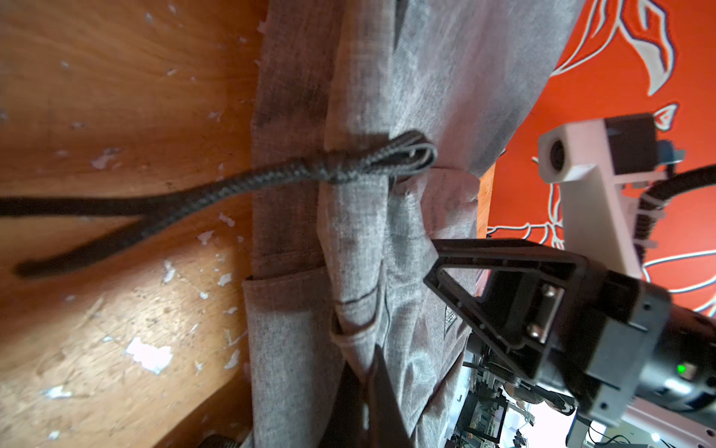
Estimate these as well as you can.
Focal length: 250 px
Checking the point at (625, 252) against the point at (69, 400), the farther from the camera turns out to be the point at (625, 252).
Given the point at (627, 372) and the point at (184, 322), the farther one from the lens is the point at (627, 372).
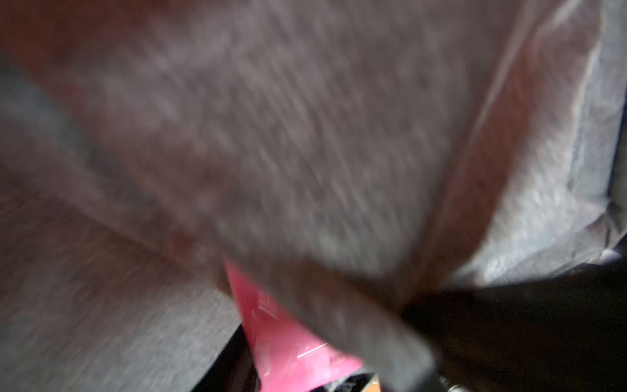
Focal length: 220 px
Checking the point at (278, 303) against the point at (169, 347), the farther from the camera turns out to be the point at (169, 347).
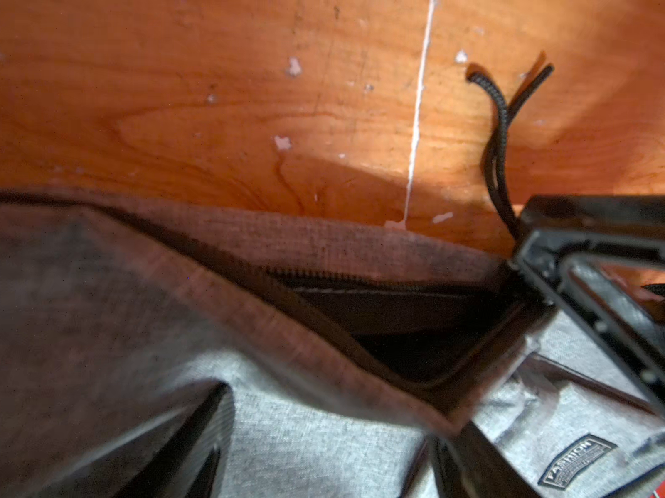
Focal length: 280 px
Checking the point at (616, 421) against the point at (354, 112), the farther from the camera turns out to be the point at (616, 421).
